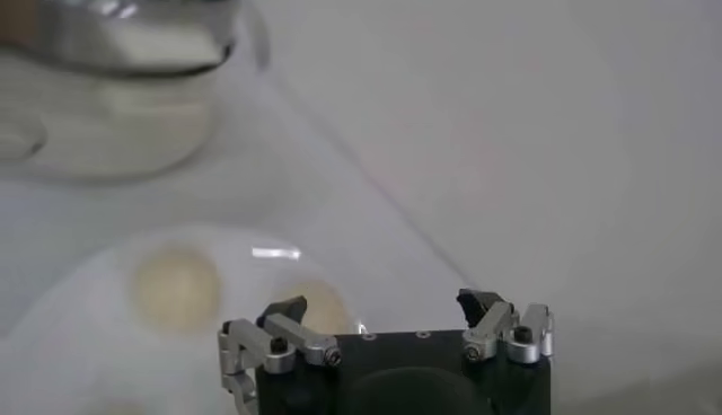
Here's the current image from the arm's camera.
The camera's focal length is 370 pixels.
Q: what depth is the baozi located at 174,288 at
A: 37.2 cm
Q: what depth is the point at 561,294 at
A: 53.8 cm
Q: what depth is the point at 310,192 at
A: 58.3 cm
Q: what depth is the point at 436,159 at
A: 59.7 cm
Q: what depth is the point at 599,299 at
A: 50.7 cm
